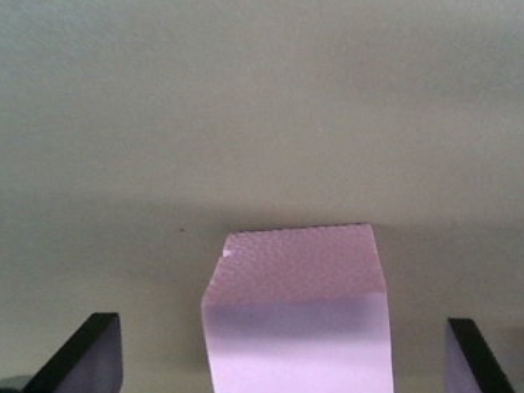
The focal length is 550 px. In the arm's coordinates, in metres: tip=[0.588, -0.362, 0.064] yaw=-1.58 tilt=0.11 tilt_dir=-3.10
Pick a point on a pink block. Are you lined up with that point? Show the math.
Pink block: pixel (296, 311)
Going straight down, the gripper lands at: (284, 333)
Gap right in the image: about 0.004 m
Gap up in the image: about 0.007 m
Image right, in the arm's axes = (cos(yaw), sin(yaw)) = (cos(-1.58), sin(-1.58)) = (-0.009, -1.000)
Image up, in the arm's axes = (-sin(yaw), cos(yaw)) = (1.000, -0.009)
Move = gap right * image right + gap up * image up = 0.004 * (-0.009, -1.000) + 0.007 * (1.000, -0.009) = (0.007, -0.004) m
Goal = tip + move = (0.588, -0.362) + (0.007, -0.004) = (0.595, -0.366) m
Length of the move = sqrt(0.007^2 + (-0.004)^2) = 0.008 m
Lined up (within 0.02 m)? 0.008 < 0.02, so yes
